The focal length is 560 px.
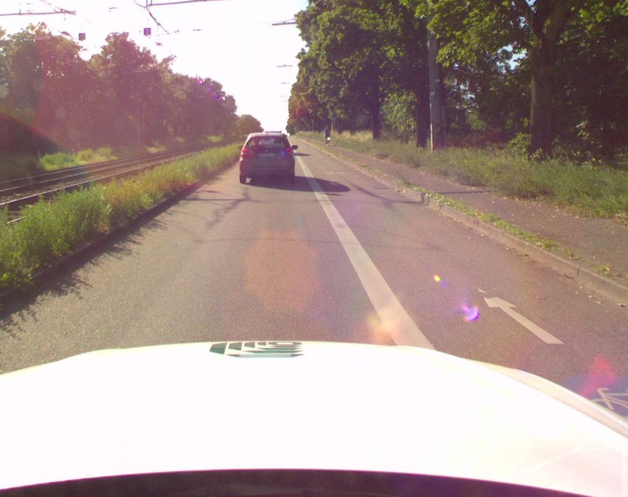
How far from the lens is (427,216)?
10.4 m

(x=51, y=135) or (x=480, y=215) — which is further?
(x=51, y=135)

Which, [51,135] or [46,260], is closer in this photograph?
[46,260]

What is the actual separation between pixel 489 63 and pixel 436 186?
81.2ft

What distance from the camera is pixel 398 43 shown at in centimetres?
2374

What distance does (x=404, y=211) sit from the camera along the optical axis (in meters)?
11.1

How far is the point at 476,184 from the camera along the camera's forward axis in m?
13.4

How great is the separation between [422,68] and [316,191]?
12851 millimetres

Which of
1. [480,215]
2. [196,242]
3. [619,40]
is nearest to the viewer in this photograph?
[196,242]

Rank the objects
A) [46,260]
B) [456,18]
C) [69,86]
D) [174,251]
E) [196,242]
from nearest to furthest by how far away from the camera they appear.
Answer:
[46,260] → [174,251] → [196,242] → [456,18] → [69,86]

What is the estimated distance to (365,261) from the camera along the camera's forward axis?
691 cm

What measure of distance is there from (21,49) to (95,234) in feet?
156

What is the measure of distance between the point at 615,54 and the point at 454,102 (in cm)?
2760

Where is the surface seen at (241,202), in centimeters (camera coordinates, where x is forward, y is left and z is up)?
(1225, 161, 98)

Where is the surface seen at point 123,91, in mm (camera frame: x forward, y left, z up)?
(62354, 22469, 17864)

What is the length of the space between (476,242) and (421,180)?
7.68 m

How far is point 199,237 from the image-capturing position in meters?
8.28

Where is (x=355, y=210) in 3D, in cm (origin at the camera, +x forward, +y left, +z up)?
(1109, -76, 75)

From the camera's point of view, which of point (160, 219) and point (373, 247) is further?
point (160, 219)

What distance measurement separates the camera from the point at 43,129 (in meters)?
52.4

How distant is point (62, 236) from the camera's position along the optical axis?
681cm

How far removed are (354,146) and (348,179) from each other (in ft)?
67.7

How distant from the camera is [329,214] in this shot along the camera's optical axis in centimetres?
1049
